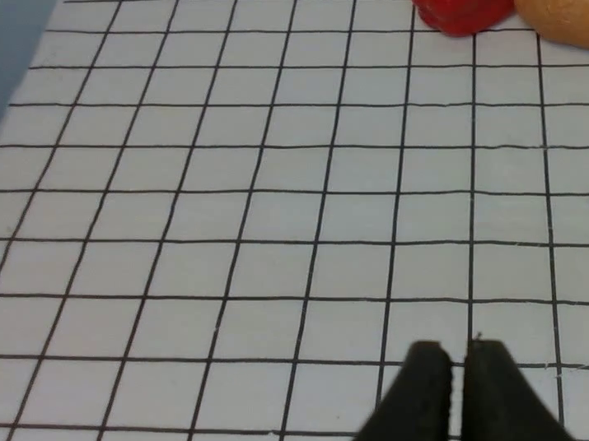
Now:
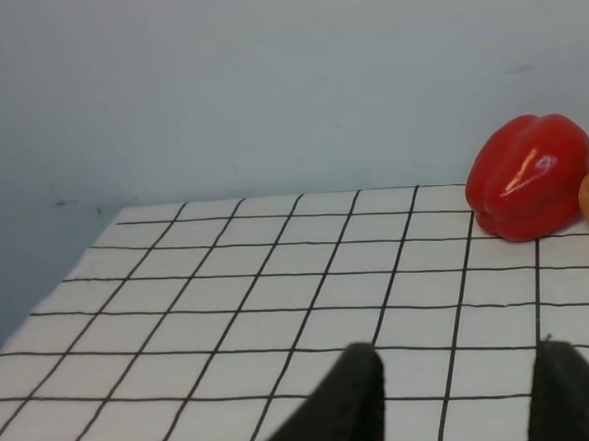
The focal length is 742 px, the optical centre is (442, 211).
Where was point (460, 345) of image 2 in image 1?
[407, 144]
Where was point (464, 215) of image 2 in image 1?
[406, 4]
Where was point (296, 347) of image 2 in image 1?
[265, 144]
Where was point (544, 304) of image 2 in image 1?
[479, 104]
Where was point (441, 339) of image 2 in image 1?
[391, 138]
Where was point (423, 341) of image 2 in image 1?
[376, 140]
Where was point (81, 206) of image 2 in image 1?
out of view
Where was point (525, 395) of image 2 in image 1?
[461, 190]
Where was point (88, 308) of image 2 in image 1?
[62, 100]
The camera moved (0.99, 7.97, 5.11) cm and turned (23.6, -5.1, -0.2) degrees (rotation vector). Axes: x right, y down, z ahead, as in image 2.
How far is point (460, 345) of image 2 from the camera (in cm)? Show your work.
Same point in image 1: (407, 144)
Lens distortion: small
Corrected for the turn = (407, 144) rotated by (-23.6, 5.1, 0.2) degrees = (474, 459)
Disparity in y = 459 − 345 = 114 px
Pixels from centre = 459 − 211 = 248 px
Depth = (focal length × move down − pixels from centre × move ahead) / disparity = (742 × 7.97 − 248 × 5.11) / 114 = (5913.74 − 1267.28) / 114 = 4646.46 / 114 = 40.8 cm
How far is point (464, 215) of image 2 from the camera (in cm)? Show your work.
Same point in image 1: (406, 4)
Lens distortion: small
Corrected for the turn = (406, 4) rotated by (-23.6, 5.1, 0.2) degrees = (473, 316)
Disparity in y = 316 − 215 = 101 px
Pixels from centre = 316 − 211 = 105 px
Depth = (focal length × move down − pixels from centre × move ahead) / disparity = (742 × 7.97 − 105 × 5.11) / 101 = (5913.74 − 536.55) / 101 = 5377.19 / 101 = 53.2 cm
